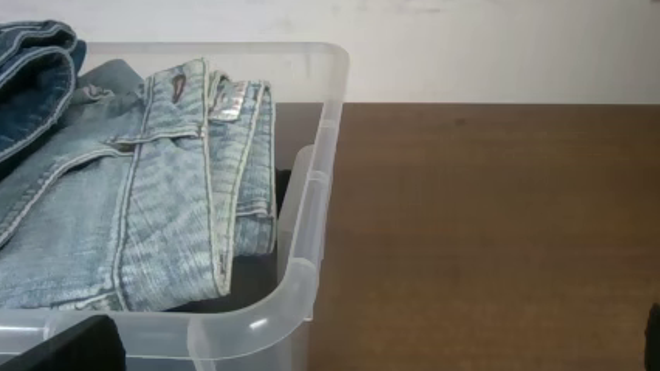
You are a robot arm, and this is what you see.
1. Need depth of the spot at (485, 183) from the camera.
roughly 46.6 centimeters
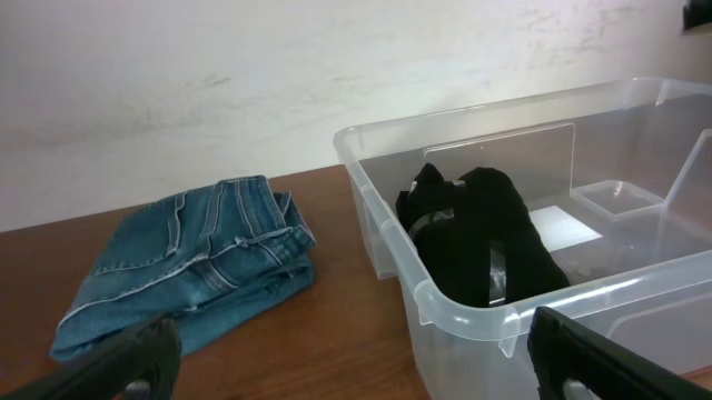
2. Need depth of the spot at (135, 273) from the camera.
roughly 31.8 centimeters
